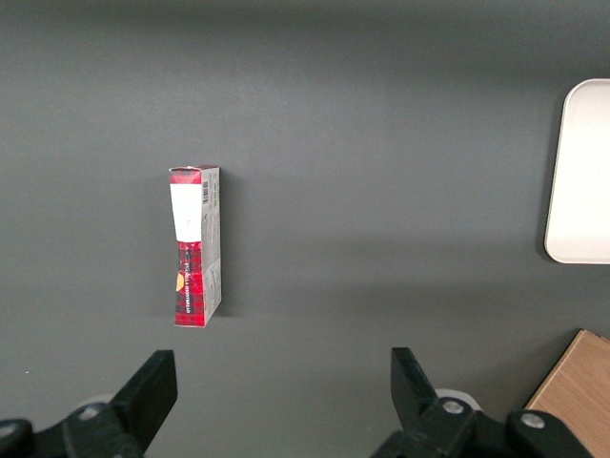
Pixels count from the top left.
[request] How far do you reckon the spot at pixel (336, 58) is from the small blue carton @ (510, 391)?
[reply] I can't spot any small blue carton.
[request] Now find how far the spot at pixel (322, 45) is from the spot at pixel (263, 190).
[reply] From the spot at pixel (263, 190) to the spot at pixel (322, 45) it is 213 millimetres.
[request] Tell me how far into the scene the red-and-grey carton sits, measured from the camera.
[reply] The red-and-grey carton sits 452 millimetres from the camera.
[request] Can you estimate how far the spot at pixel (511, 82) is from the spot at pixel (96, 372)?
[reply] distance from the spot at pixel (96, 372) to the spot at pixel (511, 82) is roughly 760 millimetres
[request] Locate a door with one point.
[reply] No door in view, so I can't say.
